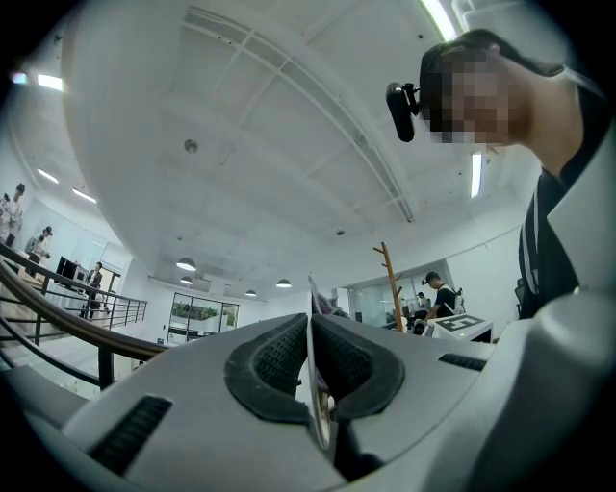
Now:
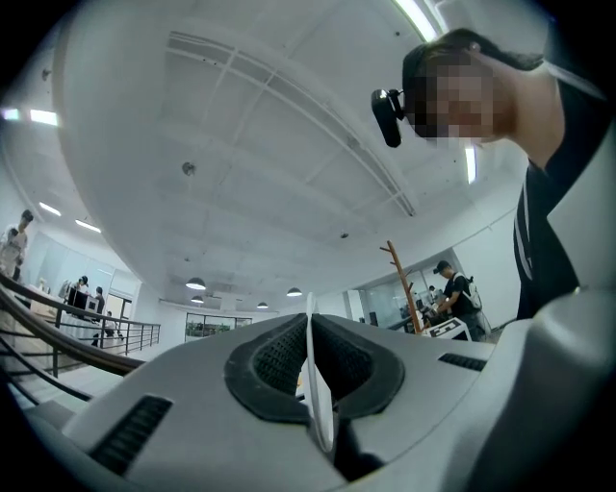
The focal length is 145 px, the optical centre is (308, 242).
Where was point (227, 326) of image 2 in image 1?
[214, 310]
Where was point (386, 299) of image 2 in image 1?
[374, 301]
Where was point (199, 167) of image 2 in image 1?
[201, 146]
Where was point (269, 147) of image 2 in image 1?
[276, 134]
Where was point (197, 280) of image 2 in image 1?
[188, 260]
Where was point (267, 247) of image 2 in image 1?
[261, 235]
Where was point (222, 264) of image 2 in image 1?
[215, 248]
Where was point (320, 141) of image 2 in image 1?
[327, 134]
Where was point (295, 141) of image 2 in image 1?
[303, 131]
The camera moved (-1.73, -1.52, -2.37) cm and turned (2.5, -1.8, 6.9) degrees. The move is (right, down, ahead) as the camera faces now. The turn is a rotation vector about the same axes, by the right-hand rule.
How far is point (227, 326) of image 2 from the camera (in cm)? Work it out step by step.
Same point in image 1: (214, 310)
Lens distortion: too large to triangulate
Depth by eye ≈ 581.6 cm
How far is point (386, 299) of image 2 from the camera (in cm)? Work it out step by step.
Same point in image 1: (374, 301)
Lens distortion: too large to triangulate
Depth by eye ≈ 529.1 cm
